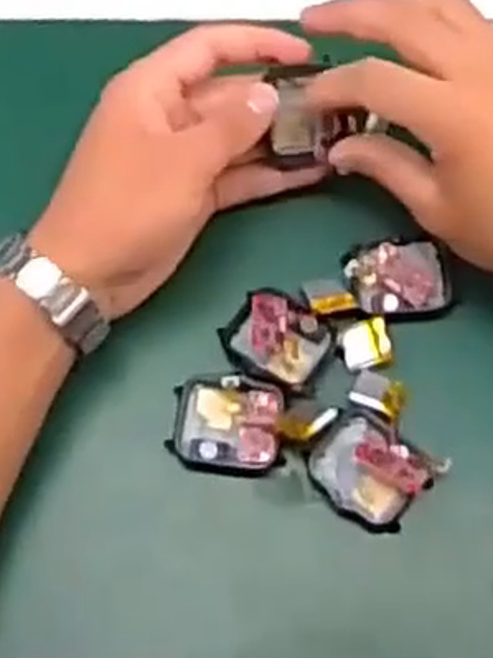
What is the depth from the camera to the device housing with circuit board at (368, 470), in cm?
47.7
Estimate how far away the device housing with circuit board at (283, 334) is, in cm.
49.4
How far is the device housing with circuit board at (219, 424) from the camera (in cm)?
48.2
